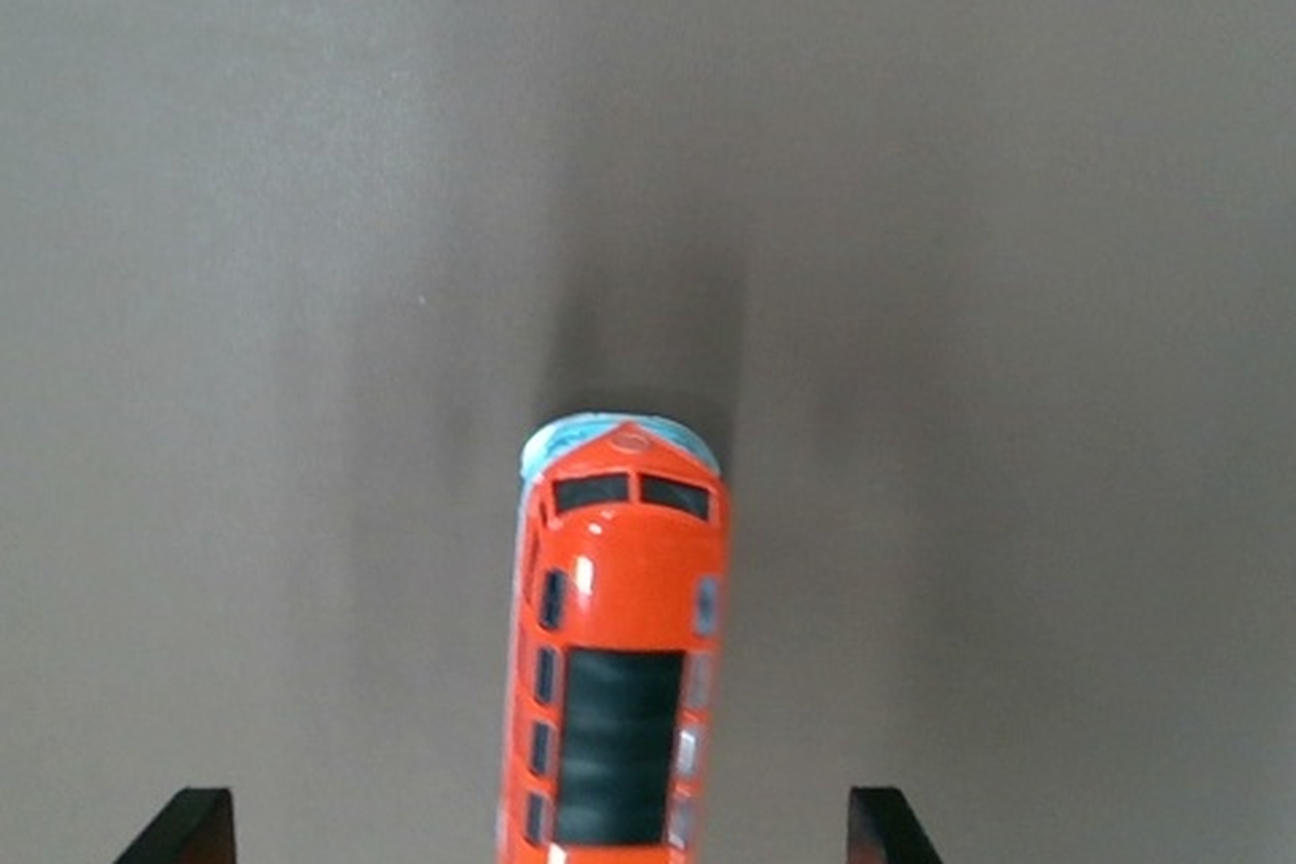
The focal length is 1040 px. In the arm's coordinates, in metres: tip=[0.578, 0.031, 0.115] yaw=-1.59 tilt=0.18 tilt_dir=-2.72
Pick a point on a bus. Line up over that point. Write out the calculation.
Bus: pixel (615, 685)
Spot straight below the gripper: (538, 615)
Error right in the picture: about 0.016 m
Error up in the picture: about -0.016 m
Picture right, in the arm's axes = (cos(yaw), sin(yaw)) = (cos(-1.59), sin(-1.59)) = (-0.019, -1.000)
Picture up, in the arm's axes = (-sin(yaw), cos(yaw)) = (1.000, -0.019)
Move = error right * picture right + error up * picture up = 0.016 * (-0.019, -1.000) + (-0.016) * (1.000, -0.019) = (-0.016, -0.016) m
New position = tip + move = (0.578, 0.031) + (-0.016, -0.016) = (0.562, 0.015) m
Length of the move = sqrt((-0.016)^2 + (-0.016)^2) = 0.023 m
Lined up already (within 0.02 m)? 0.023 >= 0.02, so no
